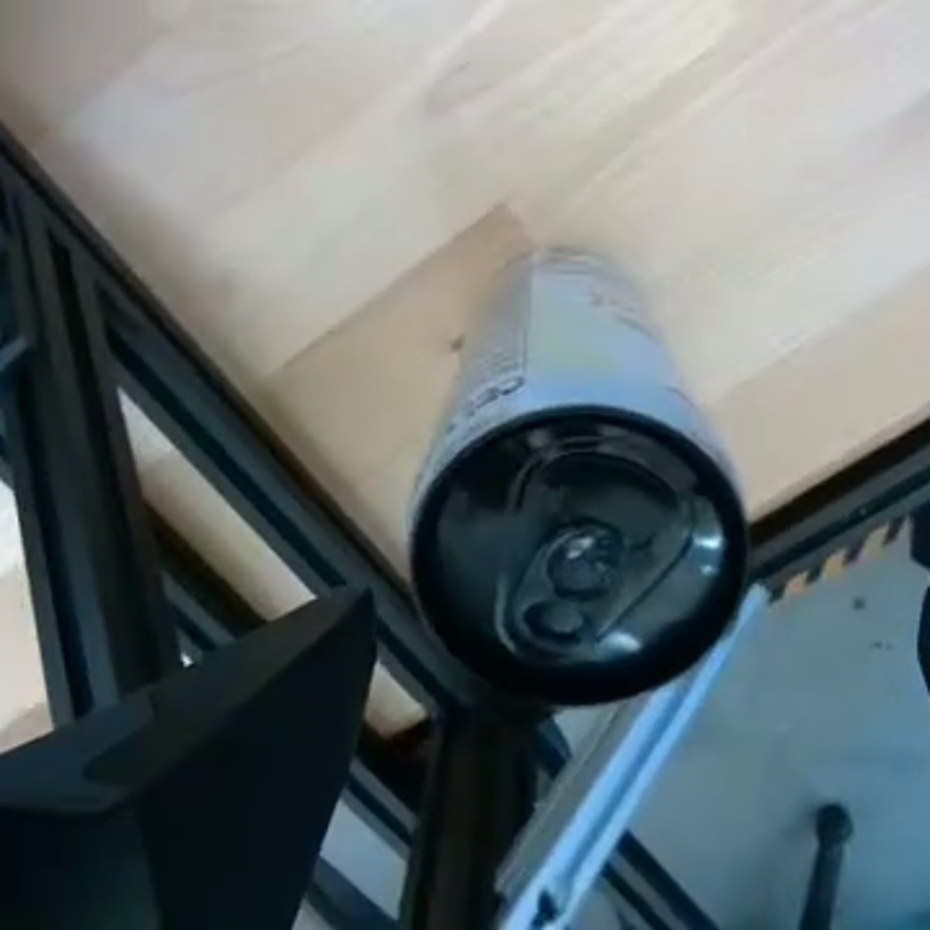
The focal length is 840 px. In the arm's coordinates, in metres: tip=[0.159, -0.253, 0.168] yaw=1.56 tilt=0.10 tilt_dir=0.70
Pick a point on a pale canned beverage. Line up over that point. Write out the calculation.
Pale canned beverage: at (574, 505)
Where the gripper would land: (615, 521)
Offset right in the picture ≈ -0.006 m
Offset up in the picture ≈ 0.003 m
Picture right, in the arm's axes = (cos(yaw), sin(yaw)) = (cos(1.56), sin(1.56)) = (0.011, 1.000)
Picture up, in the arm's axes = (-sin(yaw), cos(yaw)) = (-1.000, 0.011)
Move = offset right × picture right + offset up × picture up = -0.006 × (0.011, 1.000) + 0.003 × (-1.000, 0.011) = (-0.003, -0.006) m
Goal = tip + move = (0.159, -0.253) + (-0.003, -0.006) = (0.156, -0.259) m
Length of the move = √((-0.003)² + (-0.006)²) = 0.007 m
Lined up before the move (within 0.02 m)? 0.007 < 0.02, so yes
